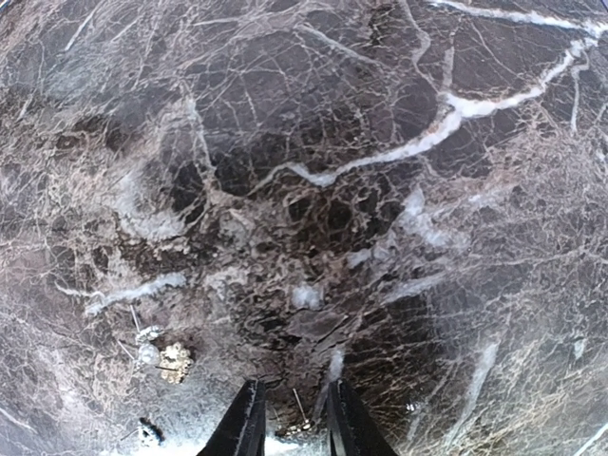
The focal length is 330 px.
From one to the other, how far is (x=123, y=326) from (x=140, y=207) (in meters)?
0.043

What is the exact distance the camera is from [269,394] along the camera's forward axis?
0.097m

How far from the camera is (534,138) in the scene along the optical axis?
91 mm

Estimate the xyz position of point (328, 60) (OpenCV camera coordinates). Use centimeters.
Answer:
(1.1, -5.6, 9.8)

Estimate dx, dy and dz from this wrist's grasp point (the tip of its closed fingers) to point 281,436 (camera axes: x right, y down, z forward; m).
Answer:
(-0.005, 0.020, 0.003)

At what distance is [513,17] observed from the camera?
9.2 cm

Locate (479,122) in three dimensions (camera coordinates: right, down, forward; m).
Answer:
(0.062, -0.036, 0.094)

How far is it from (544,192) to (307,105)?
0.290ft

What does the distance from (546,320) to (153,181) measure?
147mm

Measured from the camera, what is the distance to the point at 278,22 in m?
0.100

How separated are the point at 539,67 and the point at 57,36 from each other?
21.4cm

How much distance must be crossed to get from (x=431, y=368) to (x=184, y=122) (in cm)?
11.6

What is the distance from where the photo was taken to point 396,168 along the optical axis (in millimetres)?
96

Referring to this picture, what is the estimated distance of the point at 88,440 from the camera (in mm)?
104

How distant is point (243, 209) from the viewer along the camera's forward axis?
0.099m

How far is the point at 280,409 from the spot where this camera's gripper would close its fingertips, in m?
0.010

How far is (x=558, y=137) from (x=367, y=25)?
82 millimetres

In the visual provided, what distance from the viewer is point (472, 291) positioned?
93mm

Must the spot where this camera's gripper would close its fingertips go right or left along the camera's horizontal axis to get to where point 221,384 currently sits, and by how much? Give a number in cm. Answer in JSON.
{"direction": "left", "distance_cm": 2.5}

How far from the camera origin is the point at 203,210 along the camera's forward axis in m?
0.101

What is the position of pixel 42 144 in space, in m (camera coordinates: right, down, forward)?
(-0.109, -0.036, 0.108)

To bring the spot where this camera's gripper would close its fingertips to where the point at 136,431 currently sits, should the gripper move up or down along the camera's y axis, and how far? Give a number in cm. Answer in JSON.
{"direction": "down", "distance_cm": 2.9}
